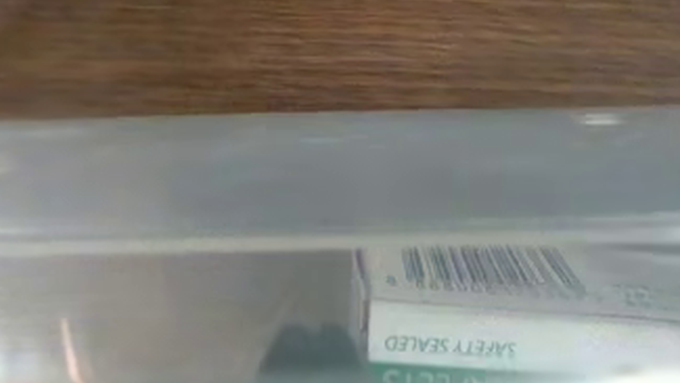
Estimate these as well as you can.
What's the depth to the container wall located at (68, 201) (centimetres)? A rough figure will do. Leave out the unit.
12
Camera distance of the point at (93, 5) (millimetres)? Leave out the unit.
110
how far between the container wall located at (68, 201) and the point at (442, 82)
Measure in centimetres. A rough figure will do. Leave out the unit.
7
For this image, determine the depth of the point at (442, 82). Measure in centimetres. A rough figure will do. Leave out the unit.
12
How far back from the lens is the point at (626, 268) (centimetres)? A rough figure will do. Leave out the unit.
12
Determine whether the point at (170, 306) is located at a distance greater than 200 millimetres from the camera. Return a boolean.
False
